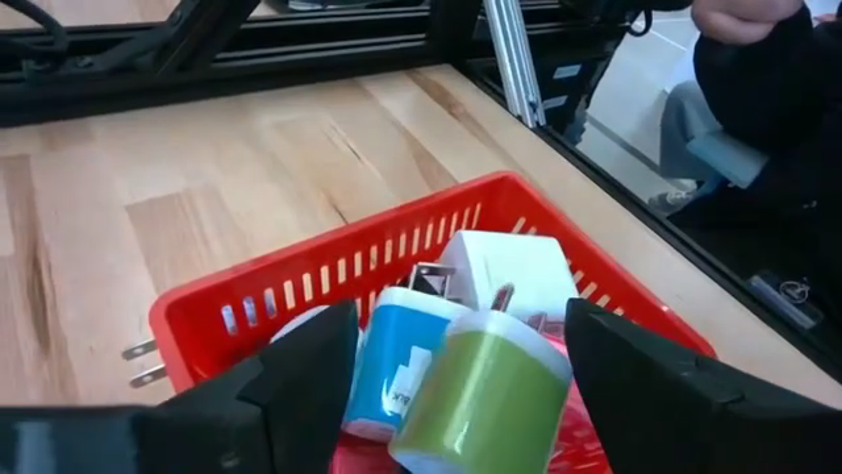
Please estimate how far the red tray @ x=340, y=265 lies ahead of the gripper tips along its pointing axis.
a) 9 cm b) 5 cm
b
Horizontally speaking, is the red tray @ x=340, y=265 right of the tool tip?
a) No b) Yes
a
